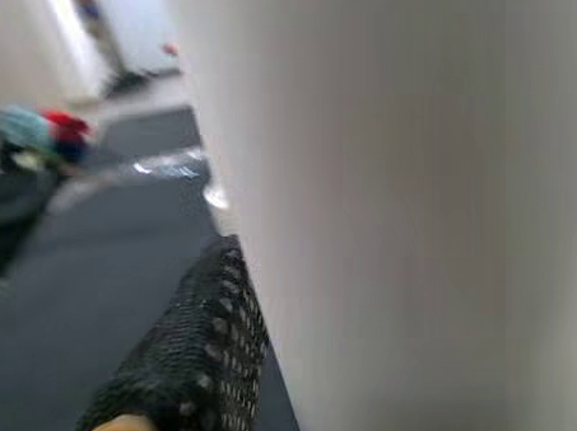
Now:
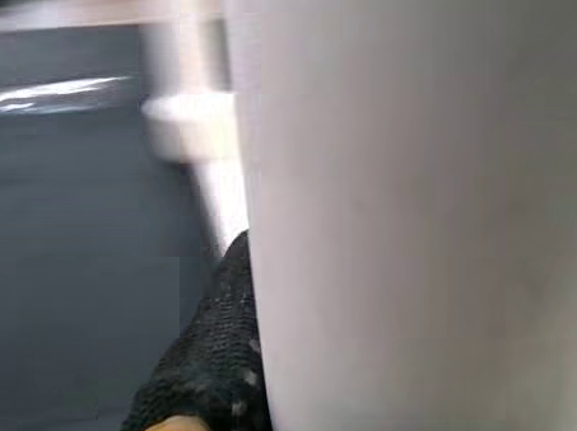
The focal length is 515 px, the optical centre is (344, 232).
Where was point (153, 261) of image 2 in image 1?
hidden
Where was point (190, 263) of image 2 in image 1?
hidden
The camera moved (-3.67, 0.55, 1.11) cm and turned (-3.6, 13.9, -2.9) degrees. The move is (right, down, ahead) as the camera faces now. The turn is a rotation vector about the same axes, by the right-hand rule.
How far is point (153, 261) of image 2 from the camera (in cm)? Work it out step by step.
Match in image 1: hidden, so can't triangulate
Depth by eye ~ 28.7 cm
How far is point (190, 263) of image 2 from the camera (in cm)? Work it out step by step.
Match in image 1: hidden, so can't triangulate
Depth by eye ~ 28.7 cm
